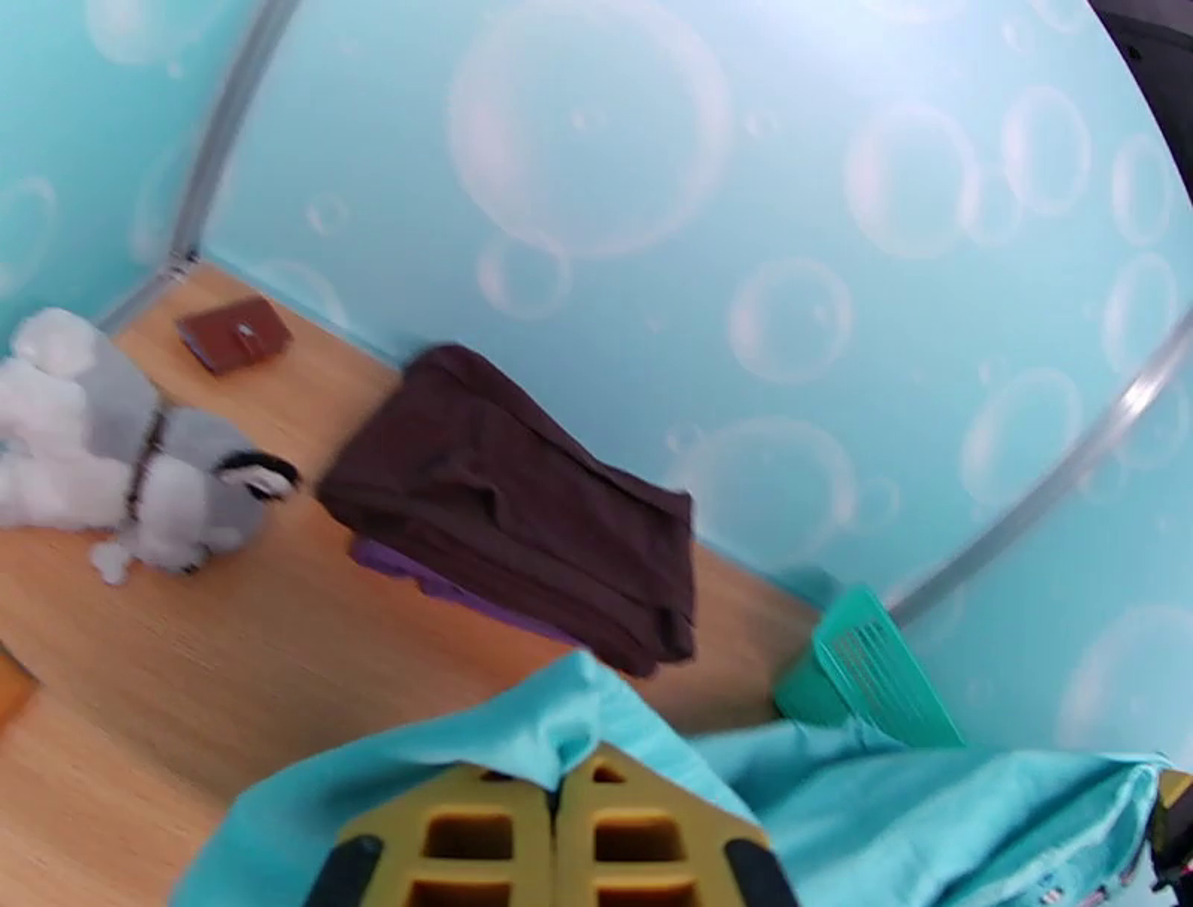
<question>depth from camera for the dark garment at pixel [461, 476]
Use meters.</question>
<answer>The camera is 0.516 m from the dark garment at pixel [461, 476].</answer>
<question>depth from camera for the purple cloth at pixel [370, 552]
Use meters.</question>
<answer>The camera is 0.484 m from the purple cloth at pixel [370, 552].</answer>
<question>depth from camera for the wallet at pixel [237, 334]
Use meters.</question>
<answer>The camera is 0.541 m from the wallet at pixel [237, 334].</answer>
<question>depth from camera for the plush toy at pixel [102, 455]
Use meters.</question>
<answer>The camera is 0.311 m from the plush toy at pixel [102, 455].</answer>
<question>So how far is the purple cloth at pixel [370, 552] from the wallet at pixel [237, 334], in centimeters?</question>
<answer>Around 25.9 cm, point to point.</answer>
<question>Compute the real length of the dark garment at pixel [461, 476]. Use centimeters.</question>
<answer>around 33.7 cm</answer>
